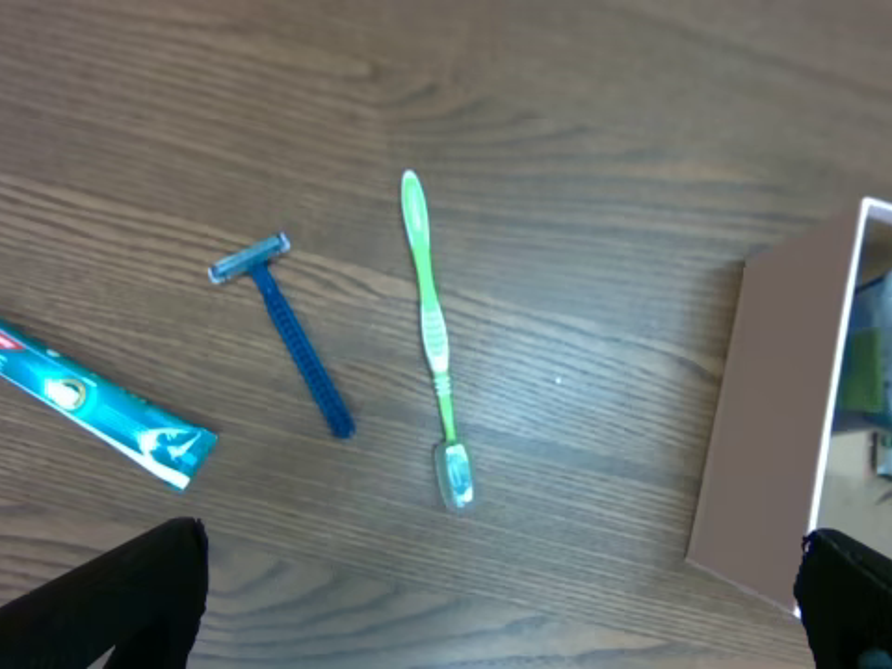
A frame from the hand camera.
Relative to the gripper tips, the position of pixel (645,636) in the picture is lower.
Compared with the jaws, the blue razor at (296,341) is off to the left.
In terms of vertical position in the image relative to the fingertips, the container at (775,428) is further up.
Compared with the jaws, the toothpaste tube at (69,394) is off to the left.
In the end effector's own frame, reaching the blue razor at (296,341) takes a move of 11.2 cm left, 7.0 cm down and 21.4 cm forward.
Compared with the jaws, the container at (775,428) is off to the right.
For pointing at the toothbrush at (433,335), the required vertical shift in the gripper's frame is down.
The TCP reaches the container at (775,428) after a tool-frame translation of 12.8 cm right, 9.4 cm down and 16.8 cm forward.
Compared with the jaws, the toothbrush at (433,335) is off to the left.
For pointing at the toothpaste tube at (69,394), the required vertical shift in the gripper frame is down.
